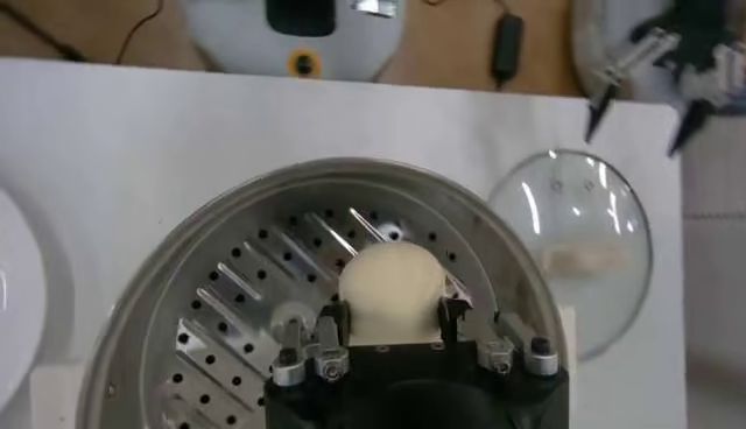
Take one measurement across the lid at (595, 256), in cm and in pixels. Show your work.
Real span ≈ 26.1 cm
Edge pixels: (536, 155), (633, 320)
Apparent span = sqrt((633 - 536)^2 + (320 - 155)^2) = 191 px
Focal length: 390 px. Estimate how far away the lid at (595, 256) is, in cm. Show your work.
Depth = focal length * real span / apparent span = 390 * 26.1 / 191 = 53.3 cm
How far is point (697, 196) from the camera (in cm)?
75.8
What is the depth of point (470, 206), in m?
0.25
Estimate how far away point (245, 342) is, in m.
0.28
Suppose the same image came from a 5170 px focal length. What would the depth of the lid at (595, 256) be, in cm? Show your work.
Depth = focal length * real span / apparent span = 5170 * 26.1 / 191 = 706.5 cm
